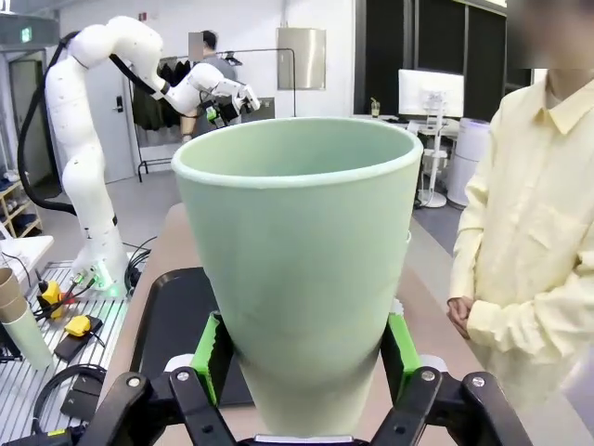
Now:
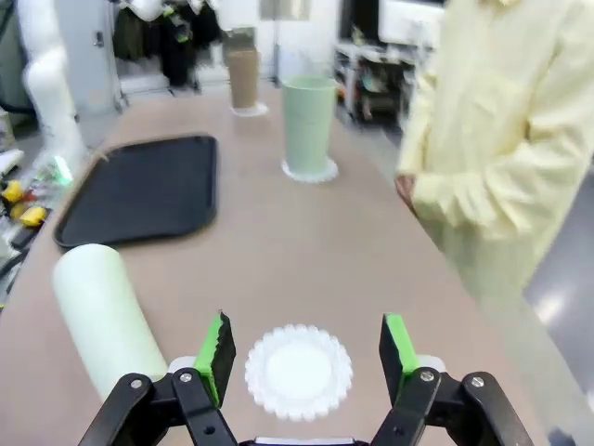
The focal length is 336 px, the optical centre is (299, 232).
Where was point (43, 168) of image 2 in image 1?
[83, 271]
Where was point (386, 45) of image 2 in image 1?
[404, 116]
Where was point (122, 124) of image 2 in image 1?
[164, 235]
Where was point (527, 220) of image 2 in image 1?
[571, 345]
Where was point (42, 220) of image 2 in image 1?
[86, 332]
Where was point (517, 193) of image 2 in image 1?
[564, 325]
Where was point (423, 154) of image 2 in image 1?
[474, 275]
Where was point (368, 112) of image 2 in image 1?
hidden
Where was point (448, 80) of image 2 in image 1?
[502, 206]
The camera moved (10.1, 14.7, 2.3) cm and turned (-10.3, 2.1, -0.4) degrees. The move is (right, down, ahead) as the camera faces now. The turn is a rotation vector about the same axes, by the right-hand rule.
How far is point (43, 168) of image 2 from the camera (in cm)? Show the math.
Match in image 1: (83, 271)
Lens distortion: too large to triangulate
Depth by eye ≈ 76.5 cm
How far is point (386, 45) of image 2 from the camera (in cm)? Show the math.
Match in image 1: (404, 116)
Lens distortion: too large to triangulate
Depth by eye ≈ 270.3 cm
